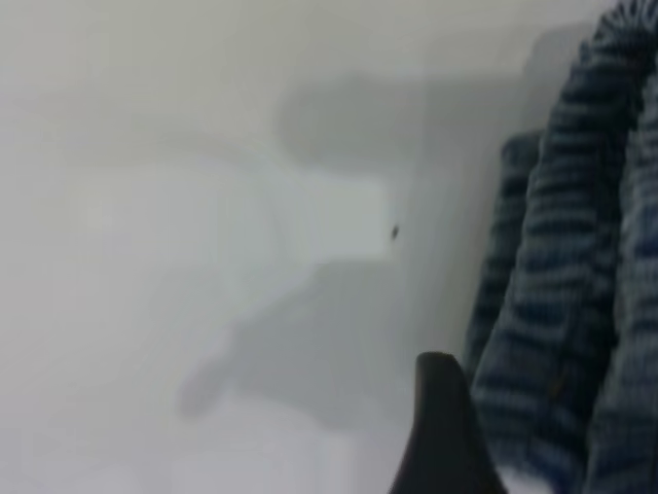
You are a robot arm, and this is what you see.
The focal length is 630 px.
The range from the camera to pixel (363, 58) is 9.0 inches.
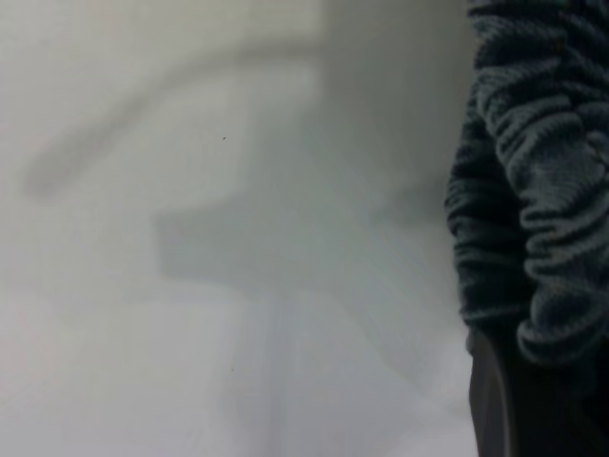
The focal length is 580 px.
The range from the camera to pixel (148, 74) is 6.8 inches.
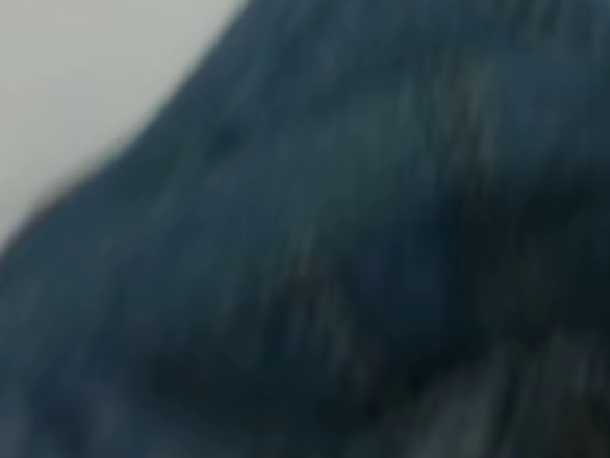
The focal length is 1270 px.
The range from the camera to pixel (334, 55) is 13.7 inches.
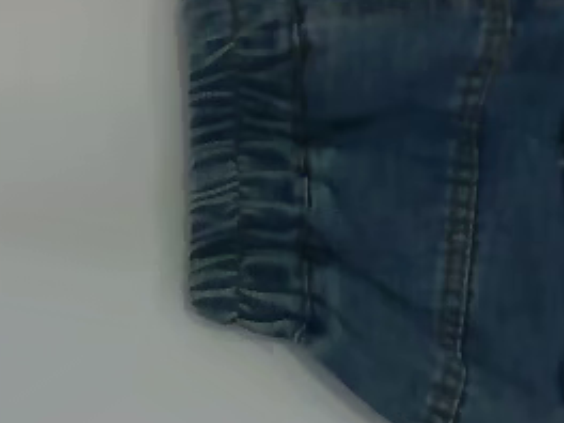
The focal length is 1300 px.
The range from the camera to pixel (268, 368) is 19.0 inches.
